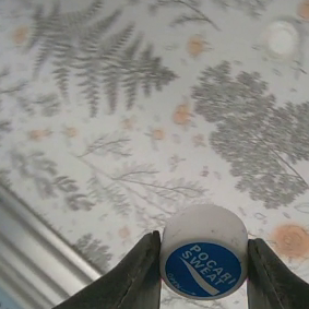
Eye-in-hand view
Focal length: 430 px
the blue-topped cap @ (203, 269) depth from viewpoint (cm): 13.5
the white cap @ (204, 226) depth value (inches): 5.3
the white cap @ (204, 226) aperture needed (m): 0.026
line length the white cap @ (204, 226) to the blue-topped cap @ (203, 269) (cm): 1.4
